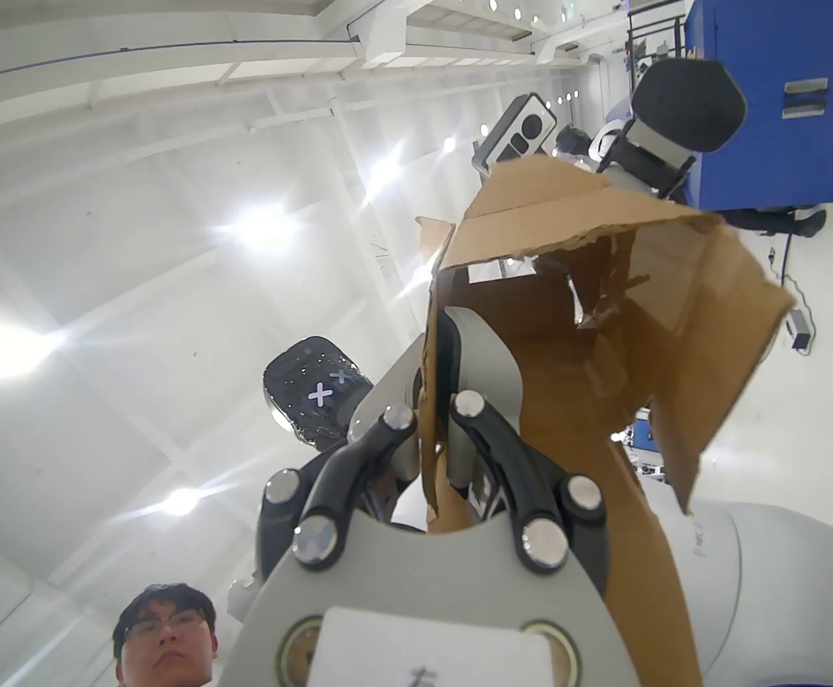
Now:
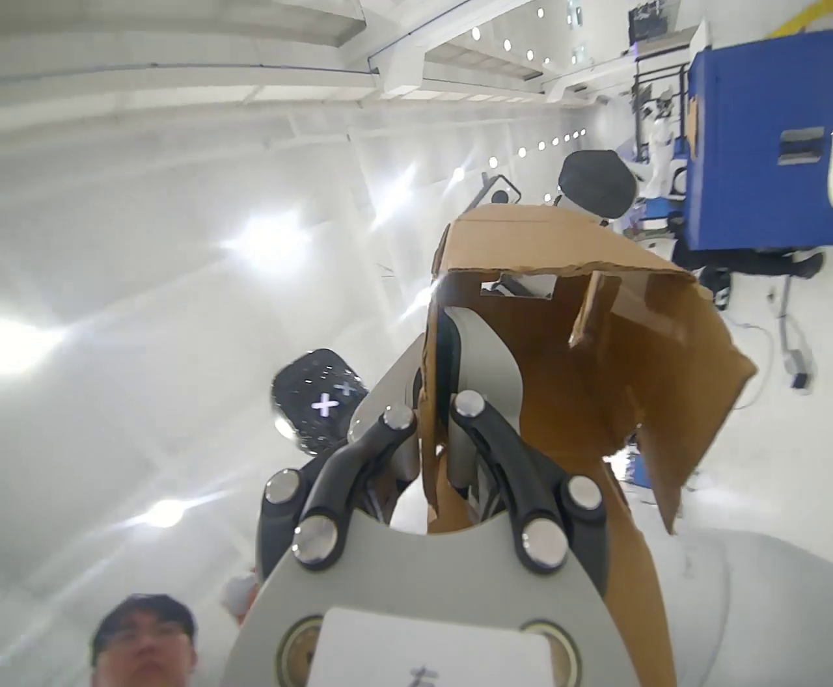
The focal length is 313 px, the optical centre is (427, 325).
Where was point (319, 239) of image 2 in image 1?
[310, 221]
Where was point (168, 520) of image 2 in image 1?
[183, 508]
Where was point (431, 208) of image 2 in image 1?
[423, 182]
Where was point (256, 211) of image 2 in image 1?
[242, 196]
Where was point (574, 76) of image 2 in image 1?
[564, 34]
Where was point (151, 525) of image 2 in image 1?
[166, 513]
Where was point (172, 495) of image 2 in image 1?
[186, 484]
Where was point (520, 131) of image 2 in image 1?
[510, 95]
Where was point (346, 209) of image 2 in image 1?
[335, 189]
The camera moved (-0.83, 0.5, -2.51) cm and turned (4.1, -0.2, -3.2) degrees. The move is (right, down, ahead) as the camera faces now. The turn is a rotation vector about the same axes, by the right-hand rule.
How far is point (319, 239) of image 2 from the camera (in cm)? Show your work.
Match in image 1: (310, 221)
Lens distortion: small
Without the rotation = (310, 221) rotated by (-4.1, 0.2, 3.2) degrees = (319, 239)
Disparity in x = 319 − 319 = 0 px, too small to triangulate
Depth by eye ≈ 391.2 cm
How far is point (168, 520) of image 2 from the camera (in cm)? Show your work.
Match in image 1: (183, 508)
Lens distortion: too large to triangulate
Depth by eye ≈ 282.0 cm
